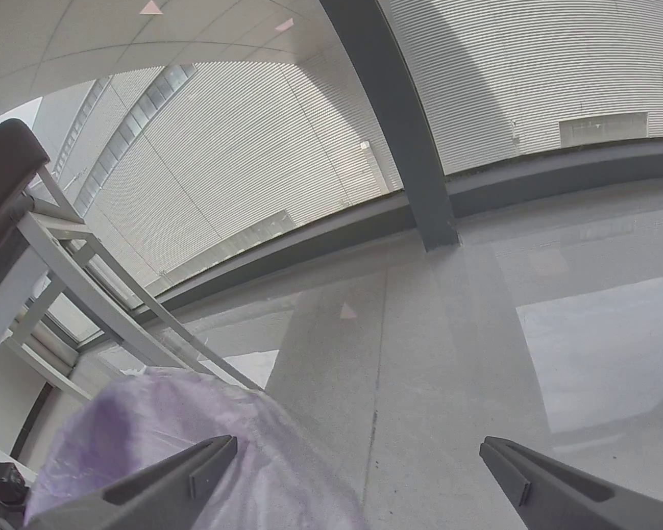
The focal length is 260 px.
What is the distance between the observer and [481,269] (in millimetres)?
364

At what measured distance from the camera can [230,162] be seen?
24.33 inches

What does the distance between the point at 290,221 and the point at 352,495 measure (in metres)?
0.60

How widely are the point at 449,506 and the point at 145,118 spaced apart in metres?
0.93

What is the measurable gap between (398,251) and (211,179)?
502 mm

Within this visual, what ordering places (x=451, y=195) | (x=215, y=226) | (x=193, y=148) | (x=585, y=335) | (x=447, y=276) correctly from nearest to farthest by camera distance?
(x=585, y=335) < (x=447, y=276) < (x=451, y=195) < (x=193, y=148) < (x=215, y=226)

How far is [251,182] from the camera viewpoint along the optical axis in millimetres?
641

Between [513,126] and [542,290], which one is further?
[513,126]

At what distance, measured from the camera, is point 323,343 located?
412 mm

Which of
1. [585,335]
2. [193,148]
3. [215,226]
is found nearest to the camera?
[585,335]

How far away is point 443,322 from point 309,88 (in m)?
0.49

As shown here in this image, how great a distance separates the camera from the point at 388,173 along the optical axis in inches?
21.91

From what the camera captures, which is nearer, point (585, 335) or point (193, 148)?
point (585, 335)

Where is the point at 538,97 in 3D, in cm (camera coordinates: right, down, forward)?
(36.7, -33.1, 37.1)

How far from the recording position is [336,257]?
2.001 ft

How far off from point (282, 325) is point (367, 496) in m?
0.35

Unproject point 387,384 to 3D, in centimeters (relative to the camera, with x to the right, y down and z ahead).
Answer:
(6.7, 14.5, 29.7)

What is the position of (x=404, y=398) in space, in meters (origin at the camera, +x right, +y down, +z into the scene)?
(0.084, 0.152, 0.270)

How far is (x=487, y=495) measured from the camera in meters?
0.15

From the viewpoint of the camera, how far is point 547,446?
152 mm

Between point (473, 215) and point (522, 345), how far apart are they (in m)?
0.30

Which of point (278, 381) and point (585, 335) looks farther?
point (278, 381)

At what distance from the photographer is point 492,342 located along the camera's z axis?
26.6 centimetres
